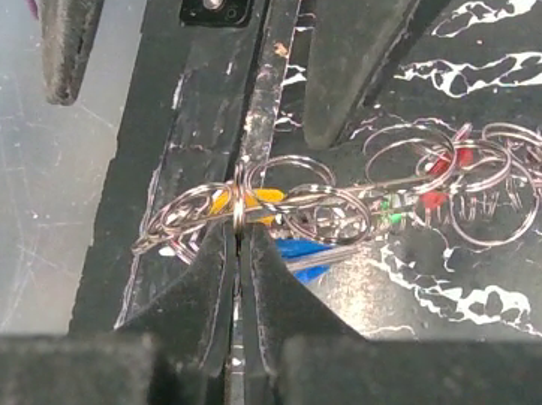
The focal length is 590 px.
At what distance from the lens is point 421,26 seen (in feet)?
0.44

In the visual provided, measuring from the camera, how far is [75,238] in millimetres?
533

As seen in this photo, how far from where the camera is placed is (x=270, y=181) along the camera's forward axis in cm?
47.2

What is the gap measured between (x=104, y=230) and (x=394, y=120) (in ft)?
0.88

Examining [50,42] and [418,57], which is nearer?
[50,42]

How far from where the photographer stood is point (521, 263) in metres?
0.39

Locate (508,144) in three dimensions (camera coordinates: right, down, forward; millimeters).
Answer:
(163, -41, 409)

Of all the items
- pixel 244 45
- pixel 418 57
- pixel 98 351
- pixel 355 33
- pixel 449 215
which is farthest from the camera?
pixel 244 45

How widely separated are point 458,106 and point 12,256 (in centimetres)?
42.4

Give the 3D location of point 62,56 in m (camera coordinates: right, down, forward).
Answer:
(-0.041, -0.029, 0.112)

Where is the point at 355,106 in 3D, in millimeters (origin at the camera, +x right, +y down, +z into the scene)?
(21, -23, 143)

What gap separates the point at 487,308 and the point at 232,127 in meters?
0.24

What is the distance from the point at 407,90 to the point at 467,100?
0.04 m

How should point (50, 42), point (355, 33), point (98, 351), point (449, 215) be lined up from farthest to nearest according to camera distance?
point (449, 215) → point (355, 33) → point (50, 42) → point (98, 351)

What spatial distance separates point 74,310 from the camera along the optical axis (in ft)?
1.70

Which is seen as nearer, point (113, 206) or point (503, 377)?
point (503, 377)

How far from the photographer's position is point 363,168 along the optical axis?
1.453 ft

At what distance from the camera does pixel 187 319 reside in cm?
8.6

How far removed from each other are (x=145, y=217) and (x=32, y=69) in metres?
0.23

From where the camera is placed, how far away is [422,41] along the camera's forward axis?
0.44 m

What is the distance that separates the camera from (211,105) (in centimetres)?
50.6

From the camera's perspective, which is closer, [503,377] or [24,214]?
[503,377]

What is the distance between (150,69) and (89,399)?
1.741 feet
